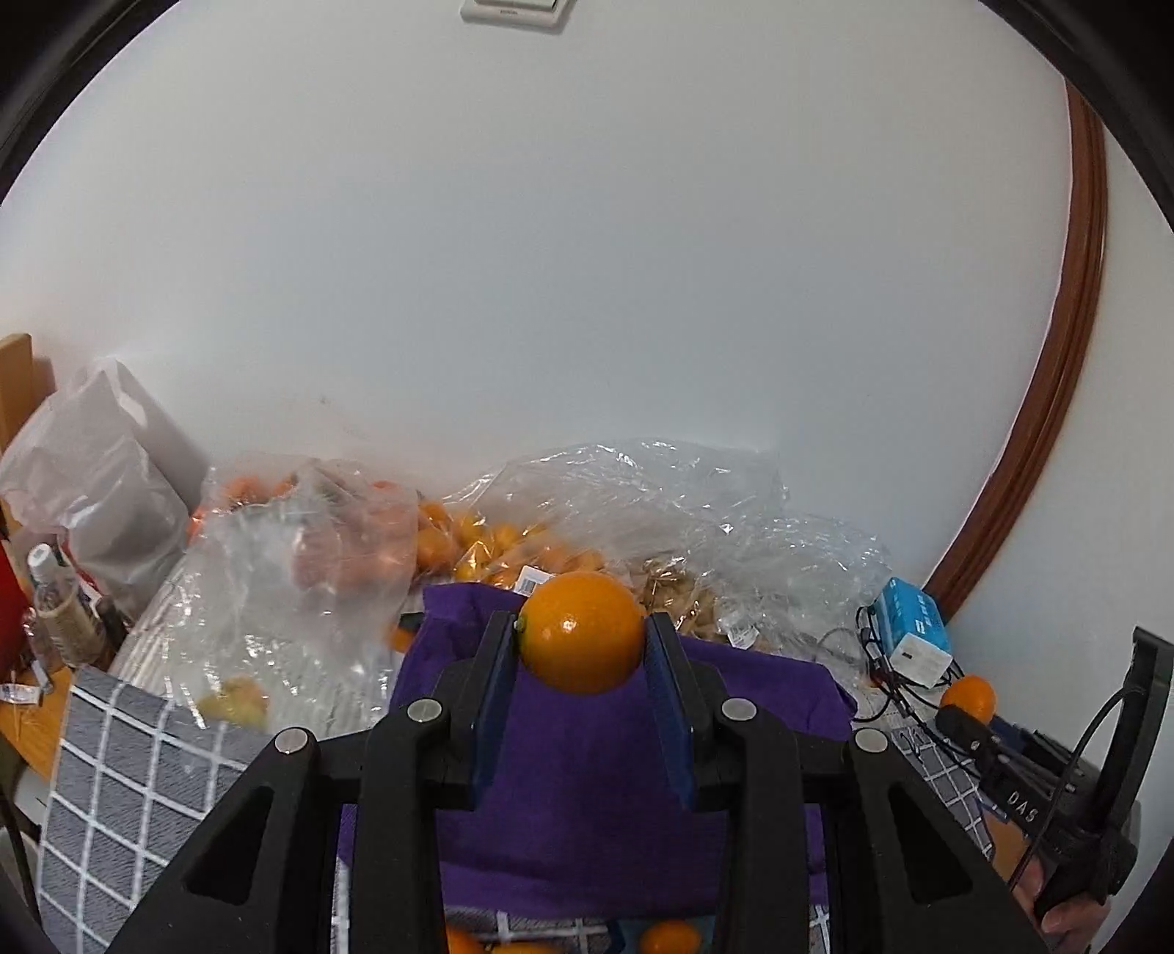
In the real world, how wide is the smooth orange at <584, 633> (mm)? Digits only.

32

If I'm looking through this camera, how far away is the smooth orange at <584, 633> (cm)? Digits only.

10.4

